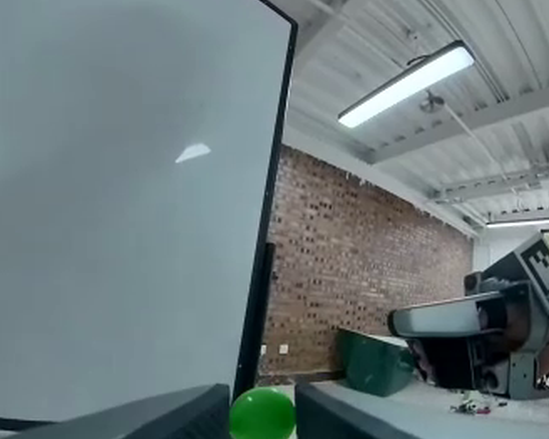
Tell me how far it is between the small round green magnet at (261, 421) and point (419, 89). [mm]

2552 millimetres

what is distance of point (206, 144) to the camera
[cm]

47.4 centimetres

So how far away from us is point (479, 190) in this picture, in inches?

159.9 inches

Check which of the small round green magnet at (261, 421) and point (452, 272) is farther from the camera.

Point (452, 272)

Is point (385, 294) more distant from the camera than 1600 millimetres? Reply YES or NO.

YES

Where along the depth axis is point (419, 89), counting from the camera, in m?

1.949 metres

